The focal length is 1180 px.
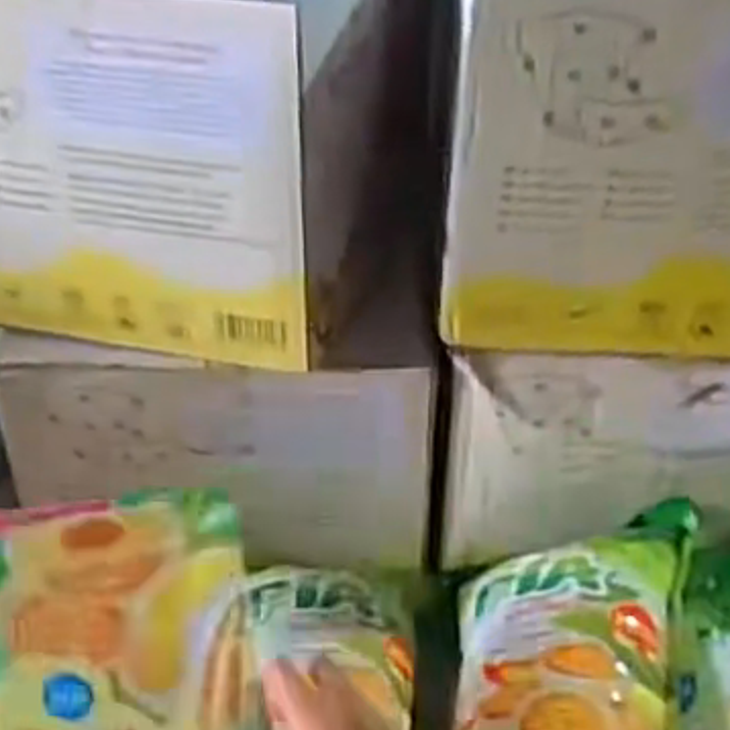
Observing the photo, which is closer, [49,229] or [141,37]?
[141,37]

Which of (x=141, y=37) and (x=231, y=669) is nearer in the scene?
(x=231, y=669)

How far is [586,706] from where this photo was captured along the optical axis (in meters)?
0.540

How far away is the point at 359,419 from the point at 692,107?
0.309m

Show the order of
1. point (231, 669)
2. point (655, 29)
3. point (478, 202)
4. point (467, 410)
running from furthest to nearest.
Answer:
1. point (467, 410)
2. point (478, 202)
3. point (655, 29)
4. point (231, 669)

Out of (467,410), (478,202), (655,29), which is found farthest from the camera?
(467,410)

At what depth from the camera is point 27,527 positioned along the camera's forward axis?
0.485 metres

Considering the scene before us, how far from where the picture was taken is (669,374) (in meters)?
0.640

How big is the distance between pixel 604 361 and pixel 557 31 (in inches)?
6.94

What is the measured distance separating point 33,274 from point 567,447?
0.305m

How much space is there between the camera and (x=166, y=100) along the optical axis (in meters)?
0.575

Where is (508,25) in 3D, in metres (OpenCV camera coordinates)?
(0.061, -0.145, 0.541)

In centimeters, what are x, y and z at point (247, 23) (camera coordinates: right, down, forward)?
(-5.2, -14.7, 53.9)

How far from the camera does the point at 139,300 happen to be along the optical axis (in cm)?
63.5

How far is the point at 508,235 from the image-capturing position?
602 mm

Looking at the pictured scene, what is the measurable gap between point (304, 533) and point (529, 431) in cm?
20.4

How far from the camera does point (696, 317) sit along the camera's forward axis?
622 millimetres

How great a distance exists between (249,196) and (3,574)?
221 millimetres

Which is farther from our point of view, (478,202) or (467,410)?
(467,410)

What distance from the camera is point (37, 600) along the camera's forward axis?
460 millimetres

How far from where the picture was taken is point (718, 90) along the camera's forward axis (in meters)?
0.555

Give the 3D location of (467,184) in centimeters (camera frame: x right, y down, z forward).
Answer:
(4.9, -8.5, 58.8)

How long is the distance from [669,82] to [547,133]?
0.185 ft
